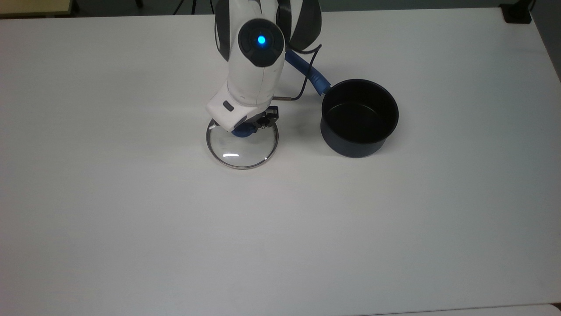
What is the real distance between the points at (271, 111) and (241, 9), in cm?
25.4
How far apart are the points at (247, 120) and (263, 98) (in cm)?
10.4
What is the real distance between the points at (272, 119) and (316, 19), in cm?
24.3
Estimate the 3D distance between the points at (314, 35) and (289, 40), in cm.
4.3
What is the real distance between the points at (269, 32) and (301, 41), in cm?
10.7
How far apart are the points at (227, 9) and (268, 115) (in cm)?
26.1
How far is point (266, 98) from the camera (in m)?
0.675
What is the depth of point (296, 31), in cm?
64.6
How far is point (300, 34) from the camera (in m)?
0.650
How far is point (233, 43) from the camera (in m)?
0.577
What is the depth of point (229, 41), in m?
0.615
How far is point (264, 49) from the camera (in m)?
0.568
